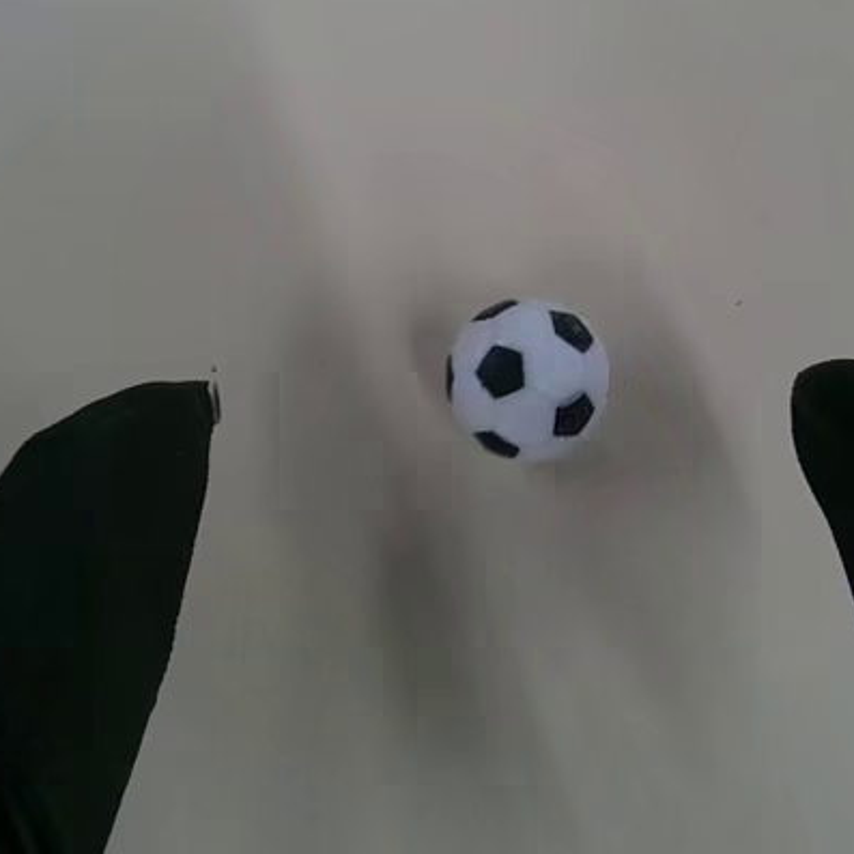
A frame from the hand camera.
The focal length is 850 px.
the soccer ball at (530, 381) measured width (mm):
23
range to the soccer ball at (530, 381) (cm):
11.3
